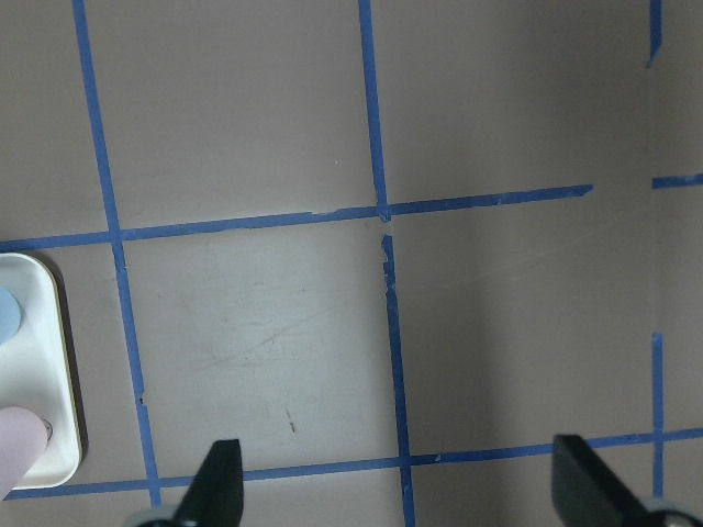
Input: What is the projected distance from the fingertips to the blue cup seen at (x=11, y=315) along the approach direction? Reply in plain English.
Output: Only counting the approach direction, the blue cup seen at (x=11, y=315) is forward of the fingertip plane by 28.5 cm.
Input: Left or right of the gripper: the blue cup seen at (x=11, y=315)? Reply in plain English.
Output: To bring the tool in line with the blue cup seen at (x=11, y=315), nudge it left.
